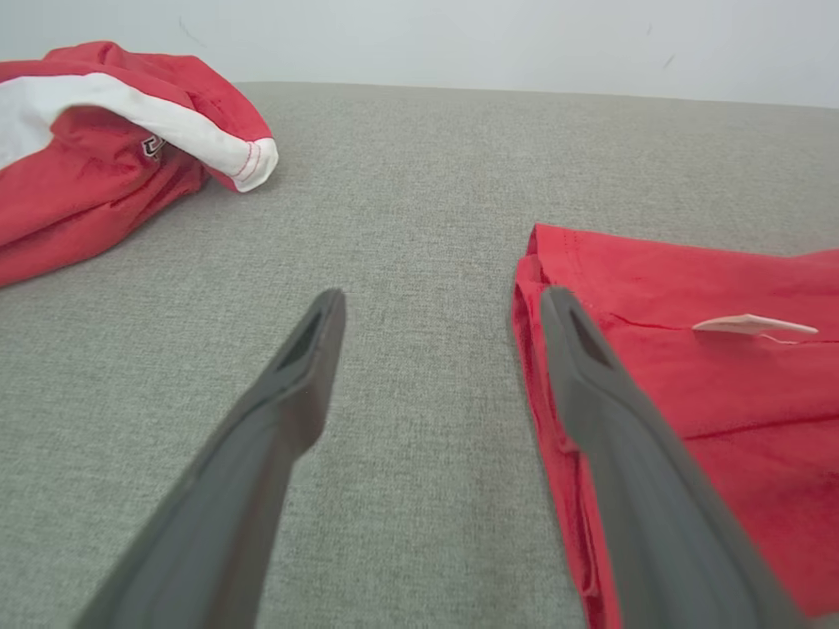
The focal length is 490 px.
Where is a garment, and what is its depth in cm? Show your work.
Pixel: (65, 140)
Endpoints: (9, 62), (75, 261)
Apparent size = √((75 − 9)² + (261 − 62)²) = 210 px
Real size ≈ 10.1 cm
Depth = focal length × real size ÷ apparent size = 490 × 10.1 ÷ 210 = 23.6 cm
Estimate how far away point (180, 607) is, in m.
0.053
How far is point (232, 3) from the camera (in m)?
0.570
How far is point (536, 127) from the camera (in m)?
0.355
